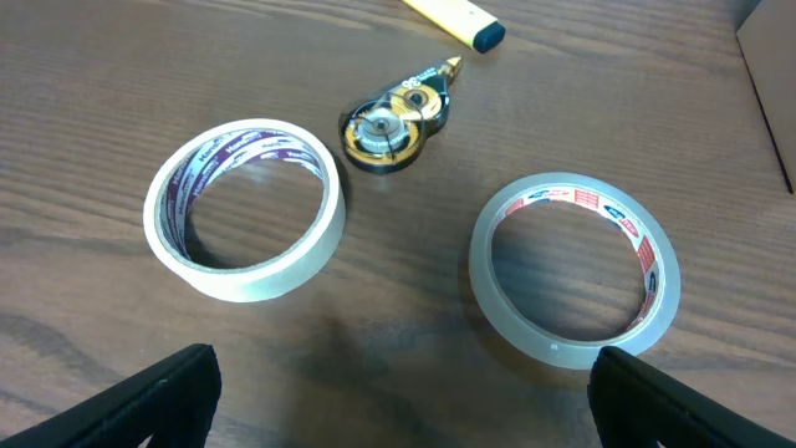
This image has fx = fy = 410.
What's the actual width across the white tape roll at (258, 138)?
A. 40 millimeters
B. 88 millimeters
C. 130 millimeters
D. 60 millimeters
-> B. 88 millimeters
What's the biggest dimension of the black-and-gold correction-tape dispenser at (388, 123)?
A. 67 millimeters
B. 24 millimeters
C. 40 millimeters
D. 113 millimeters
-> A. 67 millimeters
Where along the depth axis is the yellow highlighter, counting from the camera?
A. 69 millimeters
B. 263 millimeters
C. 135 millimeters
-> B. 263 millimeters
which is deeper the black-and-gold correction-tape dispenser at (388, 123) or the red label at (644, 249)
A. the black-and-gold correction-tape dispenser
B. the red label
-> A. the black-and-gold correction-tape dispenser
